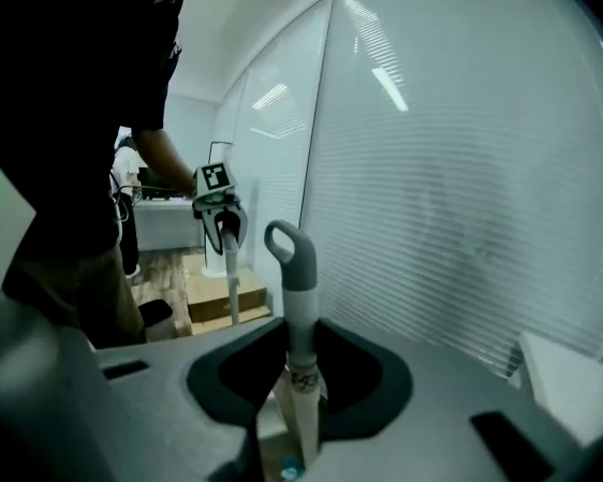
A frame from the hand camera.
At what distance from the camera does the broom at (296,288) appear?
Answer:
3.8 in
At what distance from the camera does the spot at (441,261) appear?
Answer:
12.8 in
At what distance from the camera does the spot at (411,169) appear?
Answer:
14.2 in
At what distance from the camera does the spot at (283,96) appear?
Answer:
29.1 in
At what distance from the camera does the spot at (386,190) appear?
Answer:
16.6 in
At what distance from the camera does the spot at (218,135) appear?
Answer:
69.5 in
